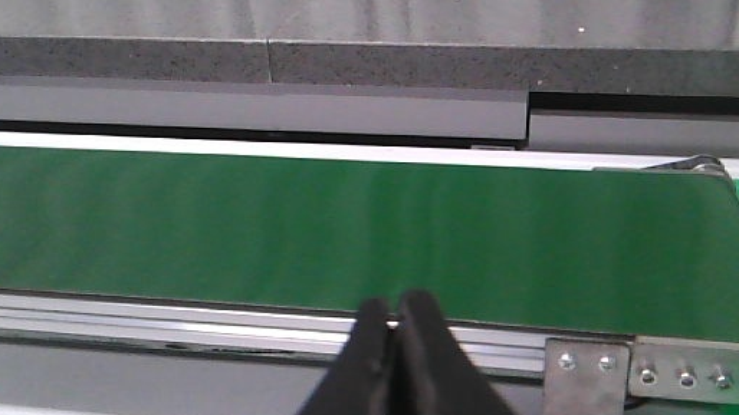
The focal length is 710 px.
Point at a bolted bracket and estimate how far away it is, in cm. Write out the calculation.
Pixel: (588, 379)
Opposite edges: (542, 400), (622, 407)
Size in pixels = sqrt((622 - 542)^2 + (407 - 400)^2) = 80 px
Physical size: about 3.3 cm
Distance from the camera = focal length * physical size / size in pixels = 710 * 3.3 / 80 = 29.3 cm
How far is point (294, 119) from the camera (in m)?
0.642
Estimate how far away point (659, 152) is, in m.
0.605
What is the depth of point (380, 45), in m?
0.587
